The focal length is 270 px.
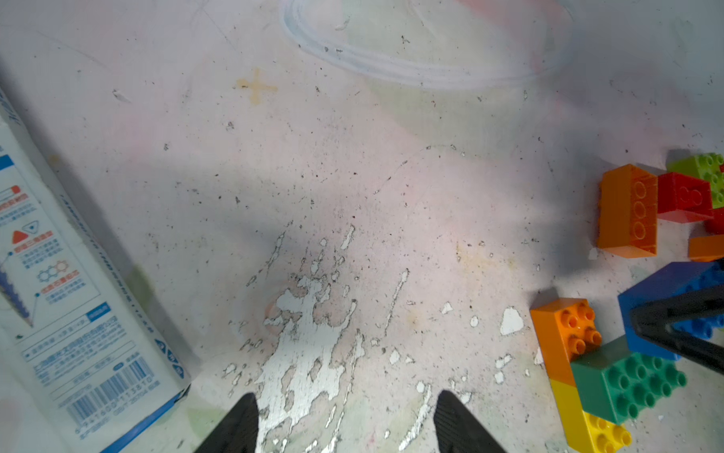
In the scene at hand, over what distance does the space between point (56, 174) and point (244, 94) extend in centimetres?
10.6

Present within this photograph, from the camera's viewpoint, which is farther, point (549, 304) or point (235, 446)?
point (549, 304)

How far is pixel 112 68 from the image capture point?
0.15 metres

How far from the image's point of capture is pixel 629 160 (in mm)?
265

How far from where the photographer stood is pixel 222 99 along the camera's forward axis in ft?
0.54

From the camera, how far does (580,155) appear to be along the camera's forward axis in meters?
0.25

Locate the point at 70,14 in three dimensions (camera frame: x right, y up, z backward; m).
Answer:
(-0.164, 0.112, -0.149)

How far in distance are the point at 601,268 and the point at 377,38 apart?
24.8 centimetres

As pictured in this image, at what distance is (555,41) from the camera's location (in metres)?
0.26

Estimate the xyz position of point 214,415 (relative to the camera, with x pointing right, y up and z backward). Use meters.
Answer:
(-0.079, -0.094, -0.133)

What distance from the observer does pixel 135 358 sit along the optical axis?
116 mm

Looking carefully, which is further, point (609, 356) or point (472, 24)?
point (472, 24)

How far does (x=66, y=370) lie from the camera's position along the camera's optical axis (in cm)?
10.7

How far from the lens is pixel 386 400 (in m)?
0.16

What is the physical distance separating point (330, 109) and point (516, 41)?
0.592ft

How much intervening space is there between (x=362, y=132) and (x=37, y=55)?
0.602 ft

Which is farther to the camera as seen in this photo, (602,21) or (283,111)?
(602,21)

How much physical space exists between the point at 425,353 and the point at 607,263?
0.598ft

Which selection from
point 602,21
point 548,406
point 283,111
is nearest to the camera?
point 283,111

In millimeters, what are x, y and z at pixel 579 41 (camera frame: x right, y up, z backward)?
(198, 158, -270)

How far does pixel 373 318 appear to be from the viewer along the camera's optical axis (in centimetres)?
16.9

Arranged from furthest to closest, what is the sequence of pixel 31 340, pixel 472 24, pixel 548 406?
pixel 472 24 → pixel 548 406 → pixel 31 340

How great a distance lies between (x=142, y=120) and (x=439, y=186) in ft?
0.62
